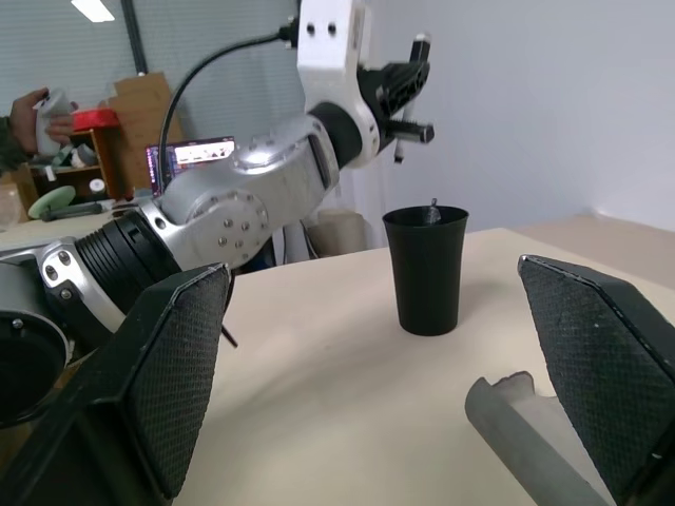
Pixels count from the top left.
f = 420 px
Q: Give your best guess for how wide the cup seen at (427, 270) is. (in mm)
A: Looks like 67 millimetres.
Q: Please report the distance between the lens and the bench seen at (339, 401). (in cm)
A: Around 33.0 centimetres.
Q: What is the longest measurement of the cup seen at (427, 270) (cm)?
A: It measures roughly 13.4 centimetres.
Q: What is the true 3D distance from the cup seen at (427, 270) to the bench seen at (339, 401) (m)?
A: My estimate is 0.144 metres.
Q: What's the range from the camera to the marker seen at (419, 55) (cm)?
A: The marker seen at (419, 55) sits about 34.0 centimetres away.
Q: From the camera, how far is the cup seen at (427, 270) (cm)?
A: The camera is 38.9 centimetres from the cup seen at (427, 270).
